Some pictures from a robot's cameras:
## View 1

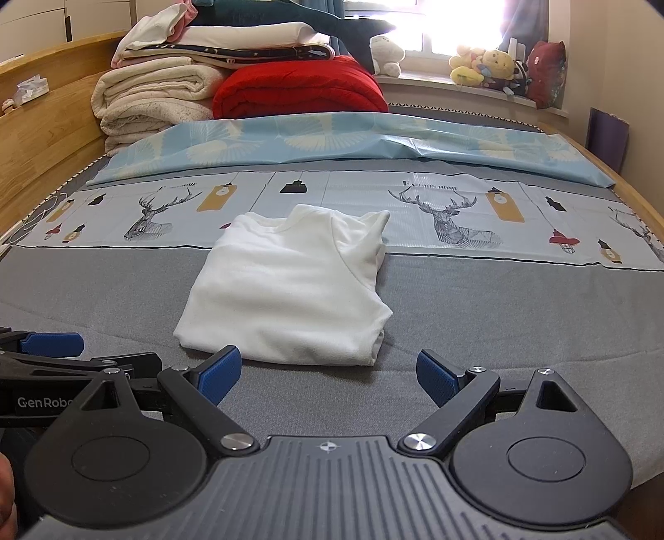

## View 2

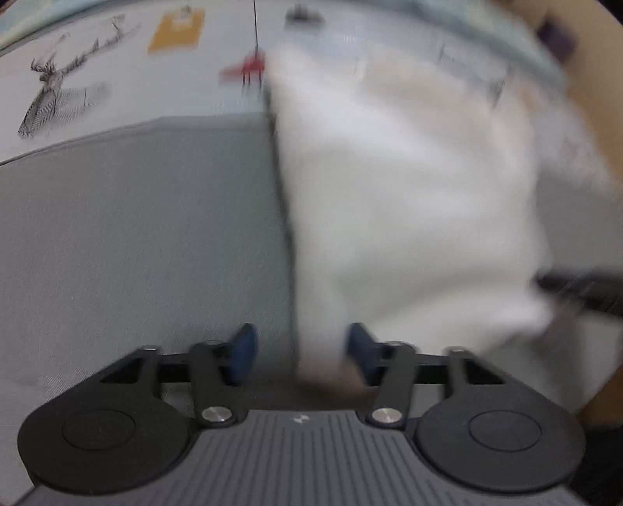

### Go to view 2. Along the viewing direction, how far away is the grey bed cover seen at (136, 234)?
16.4 cm, roughly.

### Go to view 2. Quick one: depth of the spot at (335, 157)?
Looks like 15.4 cm.

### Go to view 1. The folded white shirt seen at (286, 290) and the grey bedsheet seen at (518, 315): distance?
It comes to 30.0 cm.

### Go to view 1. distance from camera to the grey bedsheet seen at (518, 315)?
The camera is 35.4 cm from the grey bedsheet seen at (518, 315).

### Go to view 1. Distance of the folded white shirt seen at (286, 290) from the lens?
The folded white shirt seen at (286, 290) sits about 34.6 cm away.

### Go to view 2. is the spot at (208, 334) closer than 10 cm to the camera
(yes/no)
No

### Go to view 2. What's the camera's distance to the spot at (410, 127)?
Estimated at 18.9 cm.

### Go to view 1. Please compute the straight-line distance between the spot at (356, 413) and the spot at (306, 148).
Around 70.6 cm, point to point.

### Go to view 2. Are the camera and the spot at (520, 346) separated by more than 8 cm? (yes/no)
Yes

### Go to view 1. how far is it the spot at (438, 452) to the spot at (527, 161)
About 96.4 cm.

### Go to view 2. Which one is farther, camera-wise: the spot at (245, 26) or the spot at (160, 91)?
The farther one is the spot at (245, 26).

